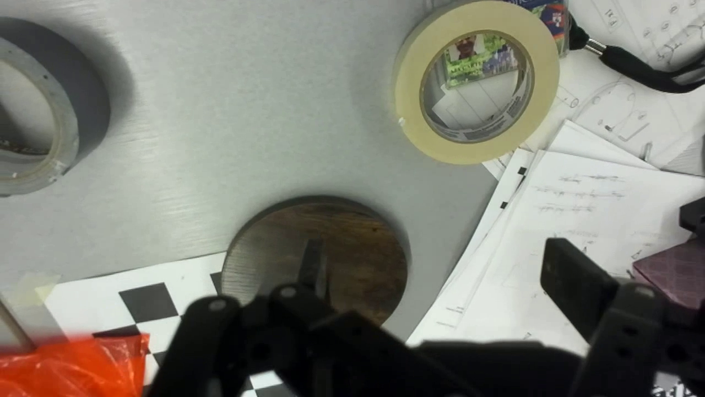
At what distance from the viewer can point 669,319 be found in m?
0.109

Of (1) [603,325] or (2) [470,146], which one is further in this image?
(2) [470,146]

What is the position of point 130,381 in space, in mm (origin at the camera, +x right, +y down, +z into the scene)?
(-221, 180, 399)

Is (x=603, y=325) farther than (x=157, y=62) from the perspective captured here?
No

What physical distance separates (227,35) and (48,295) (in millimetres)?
278

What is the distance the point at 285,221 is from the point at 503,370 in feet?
0.856

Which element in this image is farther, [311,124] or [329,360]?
[311,124]

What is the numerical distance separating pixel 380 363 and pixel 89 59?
0.975 ft

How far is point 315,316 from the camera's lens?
0.334 ft

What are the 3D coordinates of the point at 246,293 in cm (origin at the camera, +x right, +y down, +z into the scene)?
(-9.6, 8.3, 36.1)

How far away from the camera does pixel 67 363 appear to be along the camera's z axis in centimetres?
37.2

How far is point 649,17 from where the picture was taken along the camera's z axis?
1.005ft

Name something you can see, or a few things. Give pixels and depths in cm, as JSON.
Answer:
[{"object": "counter", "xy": [220, 138], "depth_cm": 31.0}]

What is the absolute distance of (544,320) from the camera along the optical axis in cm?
44.6

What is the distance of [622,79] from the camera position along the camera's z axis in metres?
0.328

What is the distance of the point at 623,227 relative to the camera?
0.396m

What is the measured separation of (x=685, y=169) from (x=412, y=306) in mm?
289

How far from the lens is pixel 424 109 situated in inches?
12.52
